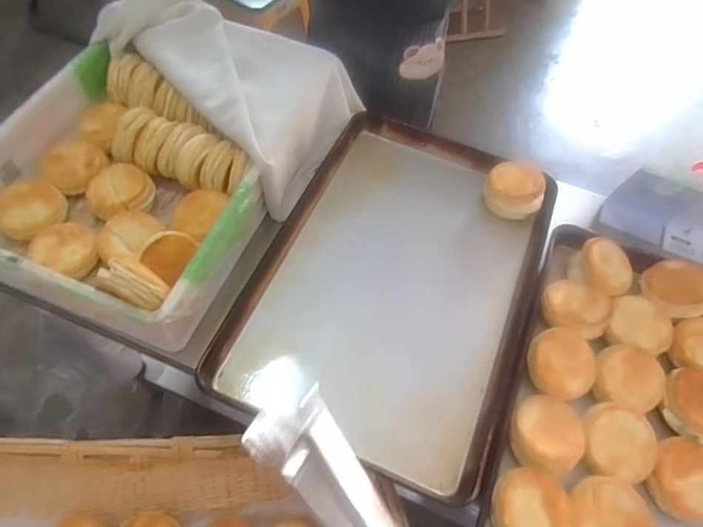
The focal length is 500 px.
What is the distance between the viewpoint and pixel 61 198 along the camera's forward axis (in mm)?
828

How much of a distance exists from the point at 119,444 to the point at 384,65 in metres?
0.910

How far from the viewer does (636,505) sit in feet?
2.071

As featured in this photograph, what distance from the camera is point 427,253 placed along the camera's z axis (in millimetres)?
806

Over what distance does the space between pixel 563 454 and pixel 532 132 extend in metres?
1.803

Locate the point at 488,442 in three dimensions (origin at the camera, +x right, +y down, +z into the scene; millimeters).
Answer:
(183, 239, 668)

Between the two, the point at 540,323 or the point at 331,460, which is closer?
the point at 331,460

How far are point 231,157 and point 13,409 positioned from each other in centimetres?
122.6

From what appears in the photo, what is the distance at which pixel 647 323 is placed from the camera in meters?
0.775

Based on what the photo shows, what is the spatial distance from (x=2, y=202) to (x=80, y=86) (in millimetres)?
256

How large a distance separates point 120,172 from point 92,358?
0.450 meters

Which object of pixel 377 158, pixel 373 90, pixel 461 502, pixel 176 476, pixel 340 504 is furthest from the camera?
pixel 373 90

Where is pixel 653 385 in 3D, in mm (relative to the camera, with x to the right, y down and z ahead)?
(435, 176, 721)

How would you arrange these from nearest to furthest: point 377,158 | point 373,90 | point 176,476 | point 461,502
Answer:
point 461,502
point 176,476
point 377,158
point 373,90

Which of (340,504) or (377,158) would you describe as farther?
(377,158)

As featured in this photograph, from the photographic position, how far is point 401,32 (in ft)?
3.483

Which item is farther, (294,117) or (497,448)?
(294,117)

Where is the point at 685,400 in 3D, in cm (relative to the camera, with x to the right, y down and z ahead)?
(47.1, 19.4, 70.7)

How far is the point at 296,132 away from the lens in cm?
85.3

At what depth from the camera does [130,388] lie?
4.909 feet

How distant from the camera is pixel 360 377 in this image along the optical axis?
0.729m

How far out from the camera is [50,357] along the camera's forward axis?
3.484 feet

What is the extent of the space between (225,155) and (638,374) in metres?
0.707
